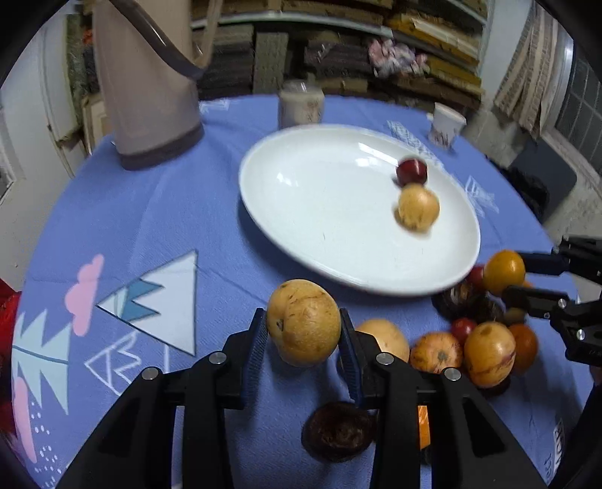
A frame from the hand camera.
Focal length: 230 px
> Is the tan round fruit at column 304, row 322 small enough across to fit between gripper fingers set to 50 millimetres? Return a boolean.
True
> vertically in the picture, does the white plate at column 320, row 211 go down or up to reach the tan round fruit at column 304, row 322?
down
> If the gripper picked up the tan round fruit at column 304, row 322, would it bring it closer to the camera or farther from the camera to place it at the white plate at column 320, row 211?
farther
